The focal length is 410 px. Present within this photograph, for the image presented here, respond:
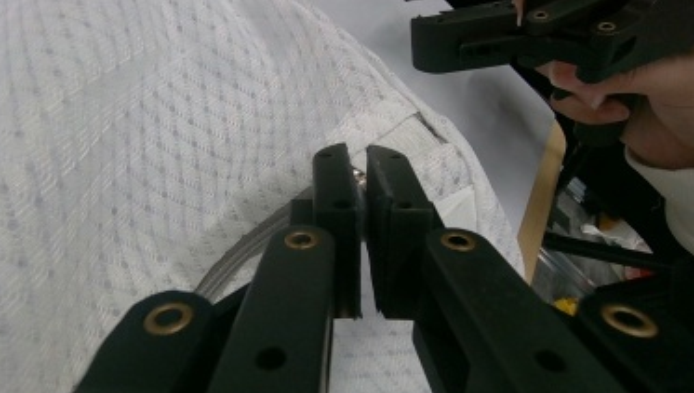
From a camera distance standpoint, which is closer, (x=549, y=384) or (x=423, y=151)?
(x=549, y=384)

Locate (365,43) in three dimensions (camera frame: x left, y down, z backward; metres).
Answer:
(-0.010, -0.087, -0.229)

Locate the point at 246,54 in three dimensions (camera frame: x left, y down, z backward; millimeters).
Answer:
(43, -61, -171)

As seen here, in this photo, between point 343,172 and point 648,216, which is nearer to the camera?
point 343,172

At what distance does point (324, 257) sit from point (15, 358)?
0.316 feet

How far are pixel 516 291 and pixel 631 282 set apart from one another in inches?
59.78

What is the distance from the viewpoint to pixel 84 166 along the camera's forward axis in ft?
0.418

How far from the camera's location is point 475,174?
0.156m

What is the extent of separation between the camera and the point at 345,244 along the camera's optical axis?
0.085 m

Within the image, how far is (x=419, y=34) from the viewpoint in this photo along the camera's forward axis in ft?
0.533

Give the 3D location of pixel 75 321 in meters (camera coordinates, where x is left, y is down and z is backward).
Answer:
(0.075, 0.035, -0.108)

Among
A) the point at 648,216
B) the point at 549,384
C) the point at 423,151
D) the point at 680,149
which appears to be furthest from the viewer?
the point at 648,216

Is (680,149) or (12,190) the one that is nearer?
(12,190)

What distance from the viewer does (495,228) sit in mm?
167

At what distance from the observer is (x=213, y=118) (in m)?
0.155

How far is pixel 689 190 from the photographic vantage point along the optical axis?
0.746ft

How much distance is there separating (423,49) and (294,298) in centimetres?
13.4

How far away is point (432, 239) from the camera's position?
0.077 metres

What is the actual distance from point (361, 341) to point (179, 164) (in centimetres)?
9.2

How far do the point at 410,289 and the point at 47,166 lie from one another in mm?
115

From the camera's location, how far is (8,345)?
10.4 centimetres

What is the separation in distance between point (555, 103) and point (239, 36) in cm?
18.3

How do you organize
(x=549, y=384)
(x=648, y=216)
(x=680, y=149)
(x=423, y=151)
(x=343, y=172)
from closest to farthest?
(x=549, y=384) < (x=343, y=172) < (x=423, y=151) < (x=680, y=149) < (x=648, y=216)
